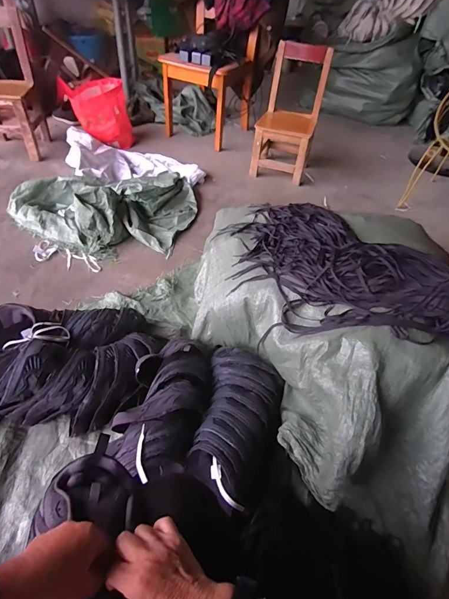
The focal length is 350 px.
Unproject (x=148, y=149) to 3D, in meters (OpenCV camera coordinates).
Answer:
(-0.482, -0.960, 2.242)

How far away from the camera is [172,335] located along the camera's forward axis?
1125mm

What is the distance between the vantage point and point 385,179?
230.8cm

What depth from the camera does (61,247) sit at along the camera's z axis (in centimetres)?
142.2

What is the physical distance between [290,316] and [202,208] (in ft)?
3.341

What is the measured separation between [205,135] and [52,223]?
1371 mm

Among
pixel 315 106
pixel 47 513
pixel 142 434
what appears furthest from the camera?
pixel 315 106

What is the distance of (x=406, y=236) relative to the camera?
1.061 metres

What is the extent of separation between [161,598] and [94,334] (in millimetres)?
729

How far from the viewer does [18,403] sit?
0.819 m

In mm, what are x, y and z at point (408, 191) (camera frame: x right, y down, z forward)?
(979, -575, 1866)

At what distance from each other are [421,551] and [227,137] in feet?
8.065

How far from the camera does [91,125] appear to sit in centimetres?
201.1

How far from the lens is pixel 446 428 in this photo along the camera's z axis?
76.8 centimetres

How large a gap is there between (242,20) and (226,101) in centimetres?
42.6

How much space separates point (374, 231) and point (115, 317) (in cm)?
81.5

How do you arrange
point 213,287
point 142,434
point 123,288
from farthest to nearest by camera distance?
point 123,288, point 213,287, point 142,434

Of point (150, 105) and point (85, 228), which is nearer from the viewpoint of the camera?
point (85, 228)

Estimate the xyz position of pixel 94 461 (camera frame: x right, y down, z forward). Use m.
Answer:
(-0.177, 0.221, 0.480)

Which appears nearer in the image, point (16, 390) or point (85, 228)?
point (16, 390)

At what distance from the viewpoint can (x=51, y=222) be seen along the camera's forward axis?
1.457 meters

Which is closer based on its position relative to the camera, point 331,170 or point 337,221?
point 337,221

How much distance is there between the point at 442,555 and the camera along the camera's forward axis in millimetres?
765
